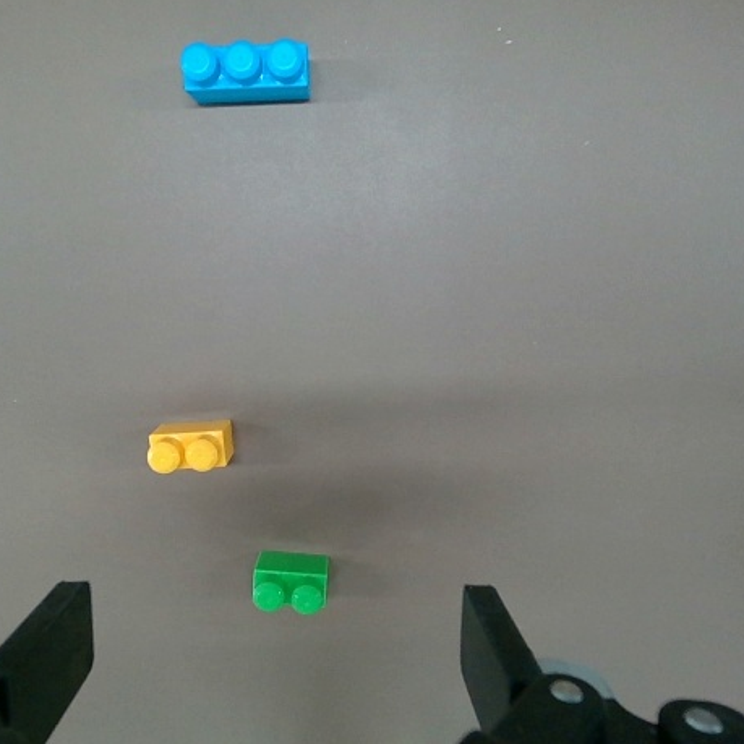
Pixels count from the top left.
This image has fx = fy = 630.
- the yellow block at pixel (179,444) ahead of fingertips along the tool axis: 35cm.
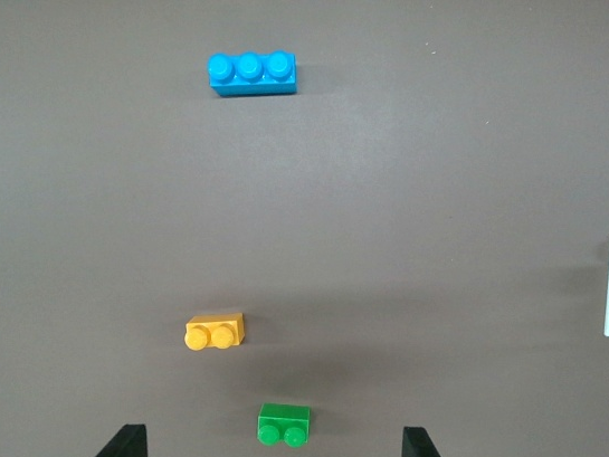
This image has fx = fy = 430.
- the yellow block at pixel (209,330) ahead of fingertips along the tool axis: 35cm.
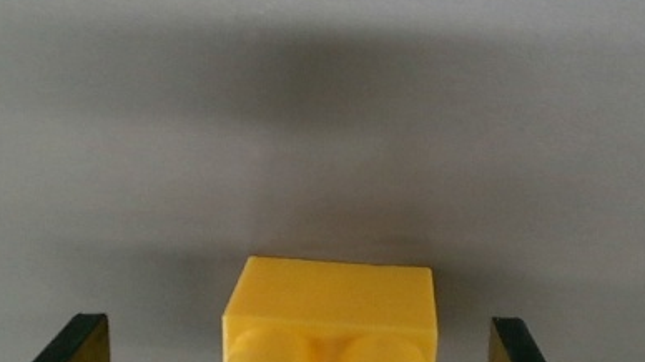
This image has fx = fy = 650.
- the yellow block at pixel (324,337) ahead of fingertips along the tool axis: 2cm.
